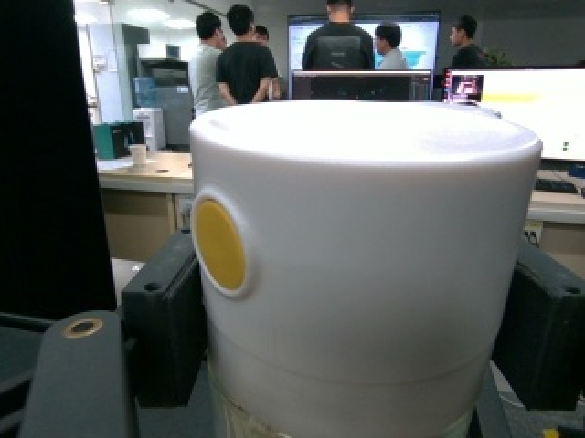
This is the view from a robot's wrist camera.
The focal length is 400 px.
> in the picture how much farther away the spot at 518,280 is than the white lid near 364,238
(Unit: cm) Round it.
2
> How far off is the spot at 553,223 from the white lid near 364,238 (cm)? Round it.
143
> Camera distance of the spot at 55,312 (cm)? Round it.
122
